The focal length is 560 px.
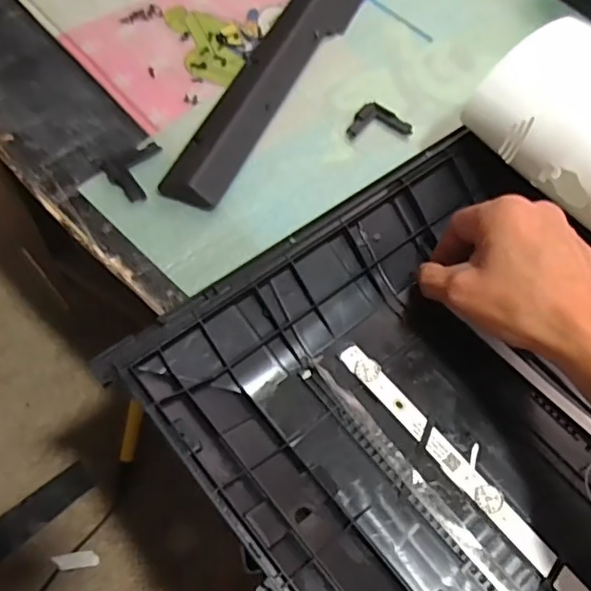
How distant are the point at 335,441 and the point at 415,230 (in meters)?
0.166

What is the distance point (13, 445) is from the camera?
60.6 centimetres

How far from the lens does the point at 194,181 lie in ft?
1.353

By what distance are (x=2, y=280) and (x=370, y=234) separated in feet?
1.658

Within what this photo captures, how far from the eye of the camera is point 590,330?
289 millimetres

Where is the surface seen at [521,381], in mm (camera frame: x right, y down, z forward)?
(149, 57, 372)

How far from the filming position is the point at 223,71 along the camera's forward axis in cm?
48.8

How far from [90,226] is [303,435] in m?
0.218

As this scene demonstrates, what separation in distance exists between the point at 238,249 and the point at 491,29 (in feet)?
1.151

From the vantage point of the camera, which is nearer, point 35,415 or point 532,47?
point 532,47

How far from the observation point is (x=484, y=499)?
331mm

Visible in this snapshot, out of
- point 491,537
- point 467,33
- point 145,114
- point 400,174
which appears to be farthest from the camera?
point 467,33

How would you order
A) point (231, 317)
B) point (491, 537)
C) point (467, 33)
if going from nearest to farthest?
point (491, 537) < point (231, 317) < point (467, 33)

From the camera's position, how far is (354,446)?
34.8 centimetres

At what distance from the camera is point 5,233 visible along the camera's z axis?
0.720 m

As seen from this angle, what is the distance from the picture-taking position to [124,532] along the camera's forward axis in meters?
0.579

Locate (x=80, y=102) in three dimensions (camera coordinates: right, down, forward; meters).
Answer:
(-0.178, -0.160, 0.466)

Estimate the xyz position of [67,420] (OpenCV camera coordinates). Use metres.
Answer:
(-0.254, 0.140, 0.627)

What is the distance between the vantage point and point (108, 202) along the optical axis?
424mm

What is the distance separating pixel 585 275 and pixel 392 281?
0.128 metres

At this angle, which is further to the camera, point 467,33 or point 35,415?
point 35,415

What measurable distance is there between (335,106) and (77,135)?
0.214 metres

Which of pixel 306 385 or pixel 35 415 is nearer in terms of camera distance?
pixel 306 385
